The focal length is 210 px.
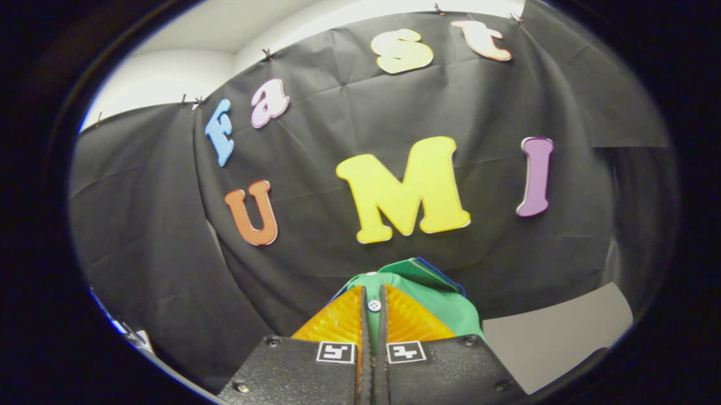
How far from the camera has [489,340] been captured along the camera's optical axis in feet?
0.81

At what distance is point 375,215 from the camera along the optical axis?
0.65 meters

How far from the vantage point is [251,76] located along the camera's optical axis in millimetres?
689

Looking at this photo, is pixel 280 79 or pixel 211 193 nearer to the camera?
pixel 280 79

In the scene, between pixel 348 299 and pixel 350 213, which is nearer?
pixel 348 299

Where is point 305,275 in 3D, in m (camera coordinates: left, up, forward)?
(0.241, -0.358, 0.813)

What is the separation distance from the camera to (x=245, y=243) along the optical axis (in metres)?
0.87

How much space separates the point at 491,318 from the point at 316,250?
84.1 cm

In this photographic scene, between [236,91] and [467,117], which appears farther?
[236,91]

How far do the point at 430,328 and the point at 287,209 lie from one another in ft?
2.44

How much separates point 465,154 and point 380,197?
0.30m

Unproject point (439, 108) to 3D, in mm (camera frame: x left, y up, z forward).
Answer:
(-229, 323, 522)

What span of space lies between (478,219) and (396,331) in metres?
0.60

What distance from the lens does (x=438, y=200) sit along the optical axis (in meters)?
0.58

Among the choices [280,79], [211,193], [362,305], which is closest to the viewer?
[362,305]

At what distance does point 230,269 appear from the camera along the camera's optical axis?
3.048 feet

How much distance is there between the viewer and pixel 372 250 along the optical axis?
68.8 centimetres

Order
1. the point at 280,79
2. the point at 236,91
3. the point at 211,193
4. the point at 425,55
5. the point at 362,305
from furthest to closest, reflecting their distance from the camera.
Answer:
the point at 211,193 > the point at 236,91 > the point at 280,79 > the point at 425,55 > the point at 362,305

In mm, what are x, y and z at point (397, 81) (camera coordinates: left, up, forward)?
(-108, 442, 537)

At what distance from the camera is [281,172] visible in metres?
0.73

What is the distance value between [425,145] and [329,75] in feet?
1.47

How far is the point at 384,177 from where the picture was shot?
0.61 metres

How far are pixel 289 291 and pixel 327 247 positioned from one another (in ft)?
1.33
